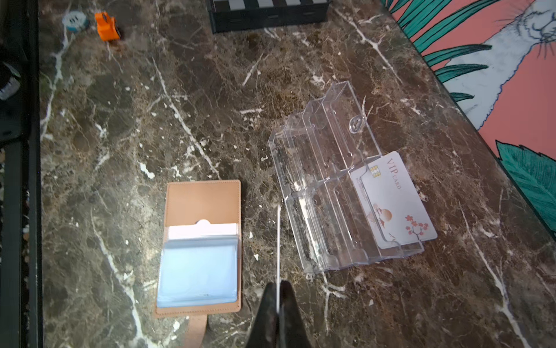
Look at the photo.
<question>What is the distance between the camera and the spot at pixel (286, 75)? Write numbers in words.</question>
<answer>Thirty-seven centimetres.</answer>
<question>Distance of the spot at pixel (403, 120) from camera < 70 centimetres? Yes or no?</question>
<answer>Yes.</answer>
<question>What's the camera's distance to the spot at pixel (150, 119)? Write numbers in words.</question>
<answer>Thirty-two centimetres.</answer>
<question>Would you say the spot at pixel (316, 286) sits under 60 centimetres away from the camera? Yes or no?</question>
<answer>Yes.</answer>
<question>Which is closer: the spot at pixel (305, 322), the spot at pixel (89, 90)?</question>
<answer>The spot at pixel (305, 322).</answer>
